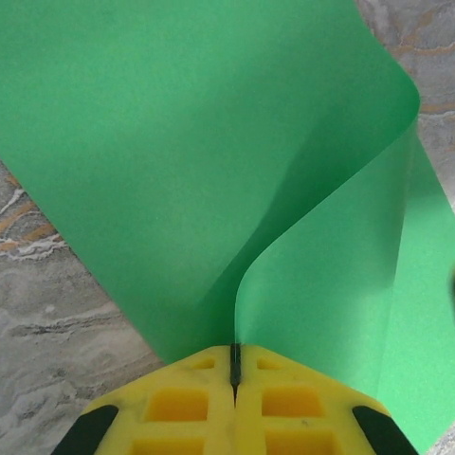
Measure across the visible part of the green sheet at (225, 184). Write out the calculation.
True span ≈ 9.7 cm
Endpoints: (101, 284), (388, 55)
Span in pixels = √((388 − 101)² + (284 − 55)²) = 367 px
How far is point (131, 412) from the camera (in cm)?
6.0
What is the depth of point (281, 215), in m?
0.10
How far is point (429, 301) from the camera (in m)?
0.12
